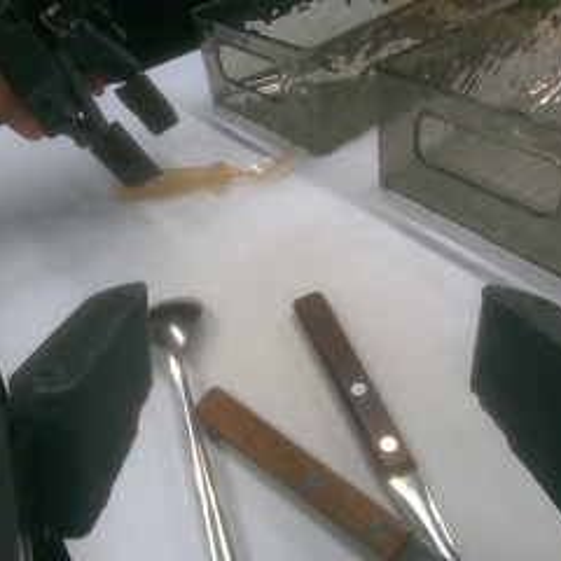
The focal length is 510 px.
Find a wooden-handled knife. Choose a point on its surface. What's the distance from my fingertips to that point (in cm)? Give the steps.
Where the fingertips would meet: pixel (306, 310), depth ~ 11.2 cm
Wooden-handled knife: pixel (234, 424), depth ~ 20.6 cm
Forward = object depth - fingertip depth = 20.6 - 11.2 = 9.4 cm
Right of the fingertips ~ -2.1 cm
Down from the fingertips ~ 5.2 cm
Total distance = sqrt(forward**2 + right**2 + down**2) = sqrt(9.4**2 + (-2.1)**2 + 5.2**2) = 10.9 cm
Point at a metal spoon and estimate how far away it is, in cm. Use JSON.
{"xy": [174, 314], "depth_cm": 26.0}
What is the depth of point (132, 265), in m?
0.306
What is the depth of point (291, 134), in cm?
37.2
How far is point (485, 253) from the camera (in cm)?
26.8
